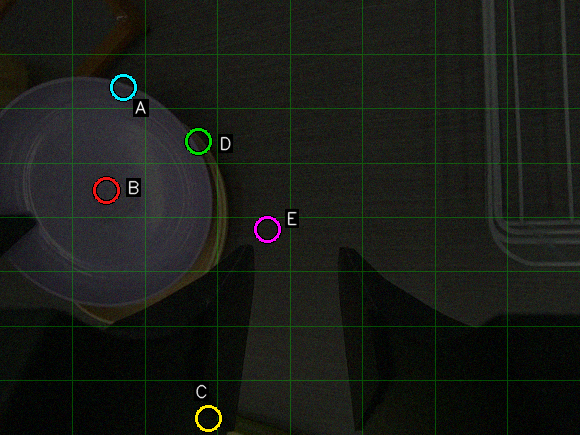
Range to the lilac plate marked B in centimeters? approx. 36.6 cm
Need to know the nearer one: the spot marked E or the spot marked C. the spot marked C
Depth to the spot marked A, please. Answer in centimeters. approx. 31.3 cm
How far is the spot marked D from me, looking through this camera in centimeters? approx. 35.1 cm
